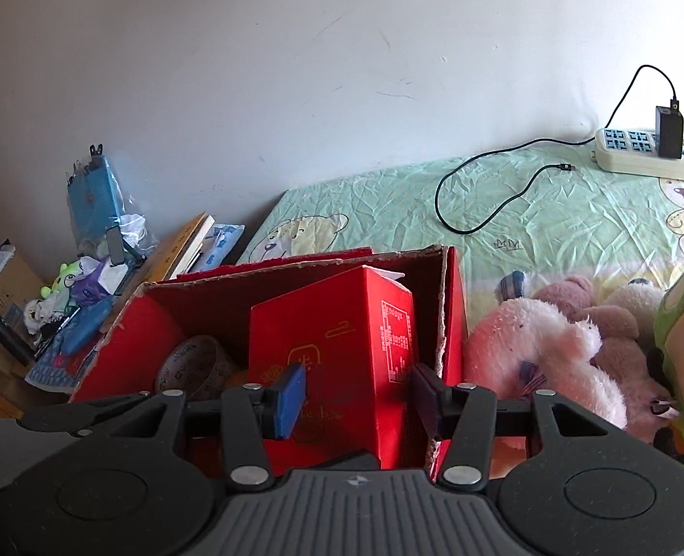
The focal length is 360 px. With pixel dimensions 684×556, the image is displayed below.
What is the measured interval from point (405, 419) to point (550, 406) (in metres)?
0.060

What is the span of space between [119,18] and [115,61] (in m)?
0.098

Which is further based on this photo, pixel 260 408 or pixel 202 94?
pixel 202 94

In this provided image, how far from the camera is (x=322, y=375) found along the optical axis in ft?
0.449

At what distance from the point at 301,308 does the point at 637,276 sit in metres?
0.324

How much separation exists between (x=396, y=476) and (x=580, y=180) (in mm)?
494

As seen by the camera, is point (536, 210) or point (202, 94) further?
point (202, 94)

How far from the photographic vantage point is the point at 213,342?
1.070ft

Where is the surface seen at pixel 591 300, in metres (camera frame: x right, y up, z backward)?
(0.181, -0.016, -0.219)

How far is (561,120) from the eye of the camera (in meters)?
0.462

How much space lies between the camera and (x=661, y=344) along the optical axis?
0.452 ft

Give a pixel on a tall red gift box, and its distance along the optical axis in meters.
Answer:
(348, 345), 0.135 meters

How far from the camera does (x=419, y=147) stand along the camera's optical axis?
0.566 m

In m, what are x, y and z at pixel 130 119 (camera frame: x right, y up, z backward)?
(-0.466, 0.343, -0.639)

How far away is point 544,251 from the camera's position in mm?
341

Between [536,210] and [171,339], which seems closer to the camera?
[171,339]

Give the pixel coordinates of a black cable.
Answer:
(503, 204)

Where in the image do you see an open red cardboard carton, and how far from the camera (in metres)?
(309,270), 0.246 metres

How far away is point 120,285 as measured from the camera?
0.730 meters

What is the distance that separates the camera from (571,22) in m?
0.348
